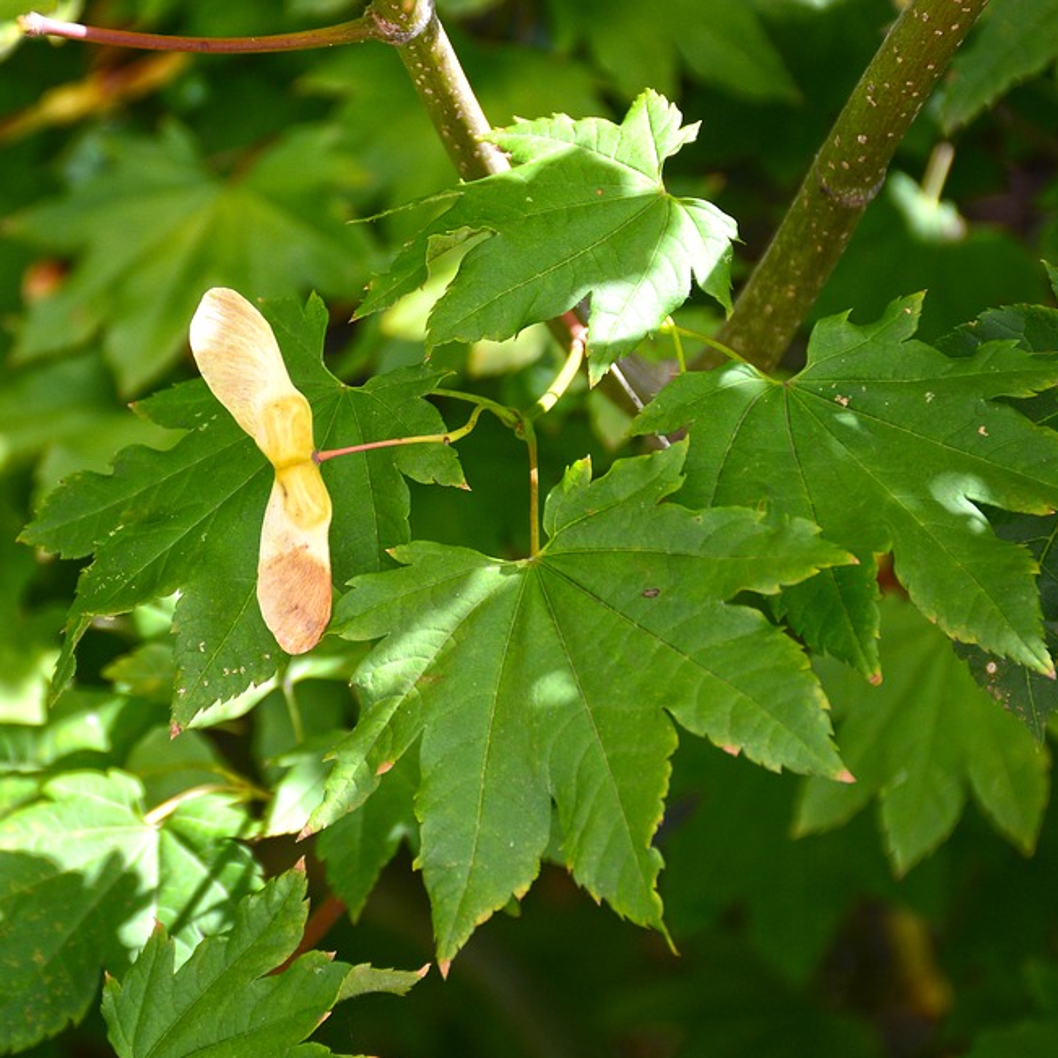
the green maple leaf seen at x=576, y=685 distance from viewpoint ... 13 in
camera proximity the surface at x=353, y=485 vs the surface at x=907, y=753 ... the surface at x=353, y=485
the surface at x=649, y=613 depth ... 13 in
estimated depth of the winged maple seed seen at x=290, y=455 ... 13 in
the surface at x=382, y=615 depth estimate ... 13 in
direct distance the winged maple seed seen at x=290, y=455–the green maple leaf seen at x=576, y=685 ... 2 in
